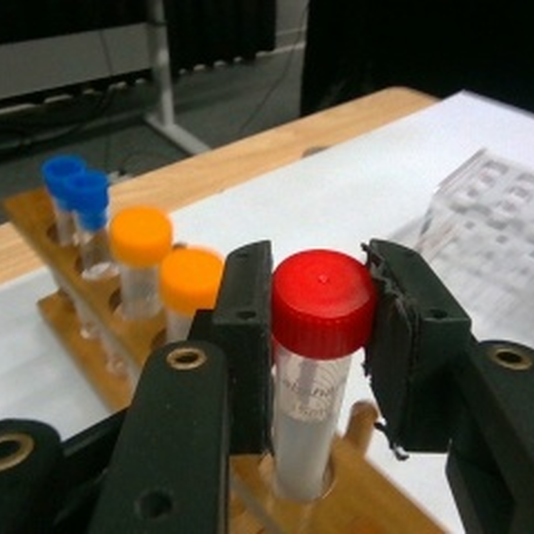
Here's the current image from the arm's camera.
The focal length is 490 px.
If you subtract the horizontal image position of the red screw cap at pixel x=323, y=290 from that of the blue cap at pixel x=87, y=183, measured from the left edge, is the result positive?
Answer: no
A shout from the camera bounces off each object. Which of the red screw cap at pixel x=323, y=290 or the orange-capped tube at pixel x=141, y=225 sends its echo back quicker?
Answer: the red screw cap
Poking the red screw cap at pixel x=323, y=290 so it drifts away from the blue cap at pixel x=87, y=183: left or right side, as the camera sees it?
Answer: left
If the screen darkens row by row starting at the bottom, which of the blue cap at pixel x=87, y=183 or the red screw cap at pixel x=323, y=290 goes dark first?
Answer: the red screw cap
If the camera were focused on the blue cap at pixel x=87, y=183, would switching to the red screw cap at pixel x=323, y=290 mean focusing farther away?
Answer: no
